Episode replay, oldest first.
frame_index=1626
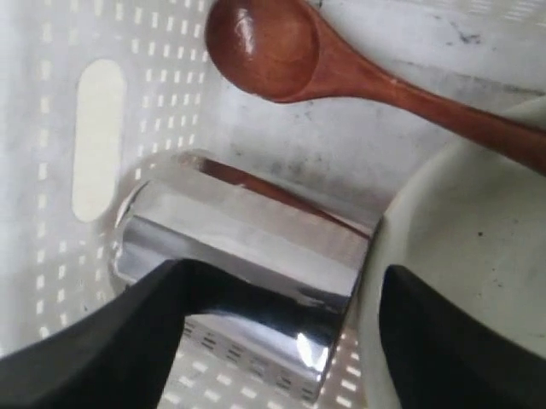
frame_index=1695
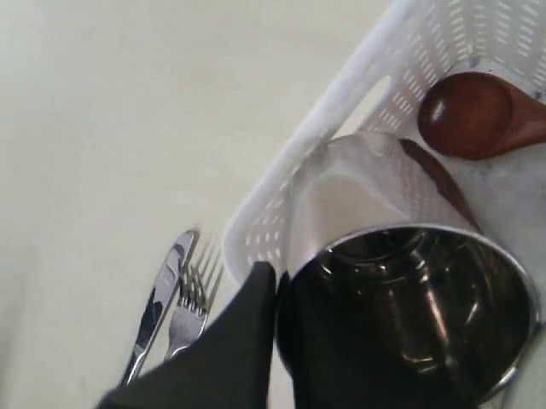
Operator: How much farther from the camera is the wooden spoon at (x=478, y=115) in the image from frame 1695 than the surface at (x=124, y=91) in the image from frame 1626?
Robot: 0.052 metres
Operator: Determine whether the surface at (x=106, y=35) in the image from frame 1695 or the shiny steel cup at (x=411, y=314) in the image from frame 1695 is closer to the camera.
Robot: The shiny steel cup at (x=411, y=314) in the image from frame 1695
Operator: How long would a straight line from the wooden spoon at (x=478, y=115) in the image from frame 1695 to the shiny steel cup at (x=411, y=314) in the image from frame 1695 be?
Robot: 0.100 metres
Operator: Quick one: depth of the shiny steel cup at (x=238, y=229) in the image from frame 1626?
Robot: 0.133 metres
